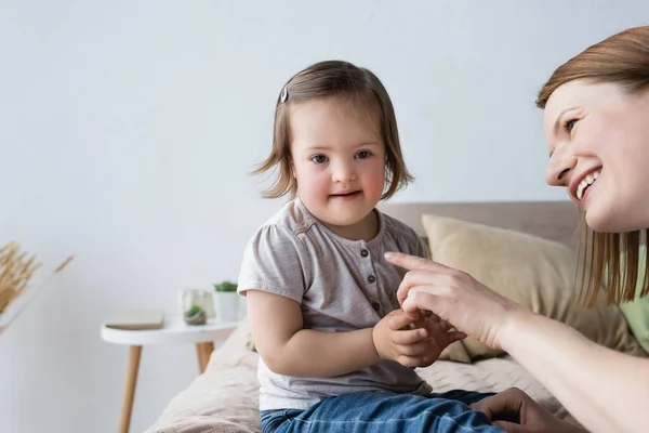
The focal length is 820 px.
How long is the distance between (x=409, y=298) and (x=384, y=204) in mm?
1649

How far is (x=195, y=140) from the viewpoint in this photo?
3018 mm

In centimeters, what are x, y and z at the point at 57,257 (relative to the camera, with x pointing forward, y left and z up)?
(301, 98, -15)

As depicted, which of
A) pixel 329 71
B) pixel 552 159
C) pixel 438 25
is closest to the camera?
pixel 552 159

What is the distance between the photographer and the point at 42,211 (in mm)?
3012

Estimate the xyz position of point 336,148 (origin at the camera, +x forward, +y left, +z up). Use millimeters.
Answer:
(1306, -20, 108)

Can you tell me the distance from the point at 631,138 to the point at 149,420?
2.45 metres

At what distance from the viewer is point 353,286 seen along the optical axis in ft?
4.35

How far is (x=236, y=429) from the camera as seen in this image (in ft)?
4.32

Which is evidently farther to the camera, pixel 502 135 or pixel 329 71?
pixel 502 135

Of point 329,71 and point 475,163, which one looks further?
point 475,163

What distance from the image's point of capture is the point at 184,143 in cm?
302

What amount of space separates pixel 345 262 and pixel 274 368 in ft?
0.70

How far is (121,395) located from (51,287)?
48cm

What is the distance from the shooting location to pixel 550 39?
9.62 feet

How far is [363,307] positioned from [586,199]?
0.41m

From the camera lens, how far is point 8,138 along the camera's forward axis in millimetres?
3012

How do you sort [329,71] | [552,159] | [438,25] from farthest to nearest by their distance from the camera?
1. [438,25]
2. [329,71]
3. [552,159]

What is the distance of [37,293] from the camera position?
9.84 feet

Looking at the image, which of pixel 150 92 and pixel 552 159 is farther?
pixel 150 92

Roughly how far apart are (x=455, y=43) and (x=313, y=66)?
5.48ft

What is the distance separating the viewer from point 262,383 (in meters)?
1.36

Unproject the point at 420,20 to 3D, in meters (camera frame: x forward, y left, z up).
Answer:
(2.95, -0.34, 0.71)
